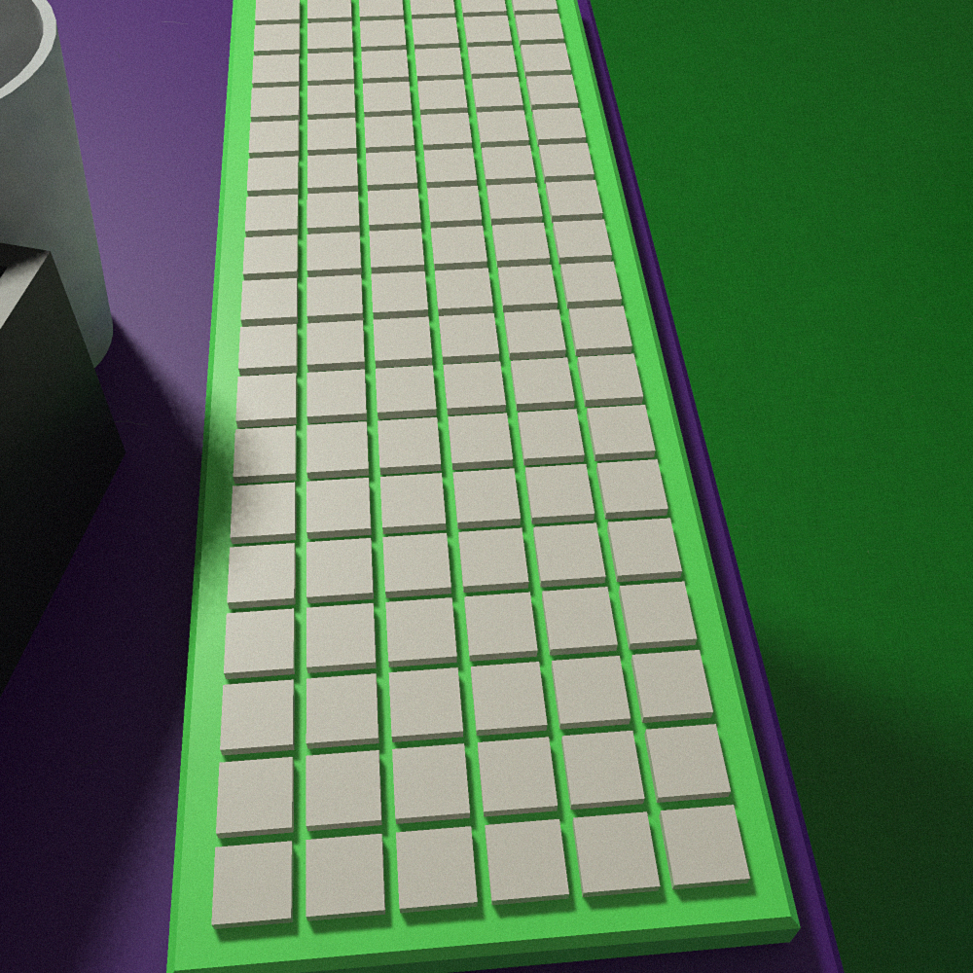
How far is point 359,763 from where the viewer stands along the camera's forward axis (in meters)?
0.261

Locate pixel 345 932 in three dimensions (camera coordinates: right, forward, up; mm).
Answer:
(-29, 242, -91)

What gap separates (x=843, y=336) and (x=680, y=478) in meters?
1.269

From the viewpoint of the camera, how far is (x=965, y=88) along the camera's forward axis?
182.0 centimetres

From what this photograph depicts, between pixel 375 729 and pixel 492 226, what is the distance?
17.1 centimetres

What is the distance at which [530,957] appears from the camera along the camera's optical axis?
0.246m

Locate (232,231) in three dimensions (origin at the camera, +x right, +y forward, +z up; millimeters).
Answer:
(-79, 368, 79)

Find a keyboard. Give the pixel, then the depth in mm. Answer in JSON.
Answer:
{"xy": [448, 530], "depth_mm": 302}

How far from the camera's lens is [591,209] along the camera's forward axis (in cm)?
37.2

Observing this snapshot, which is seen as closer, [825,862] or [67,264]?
[67,264]

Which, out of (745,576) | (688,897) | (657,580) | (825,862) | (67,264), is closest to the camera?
(688,897)

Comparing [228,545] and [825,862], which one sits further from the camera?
[825,862]

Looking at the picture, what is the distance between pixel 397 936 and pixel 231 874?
3.7cm

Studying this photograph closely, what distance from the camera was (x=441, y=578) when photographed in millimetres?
290

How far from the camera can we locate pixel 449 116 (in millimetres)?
399

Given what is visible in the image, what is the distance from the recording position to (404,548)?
0.968 feet

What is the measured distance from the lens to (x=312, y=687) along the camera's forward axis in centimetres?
27.2
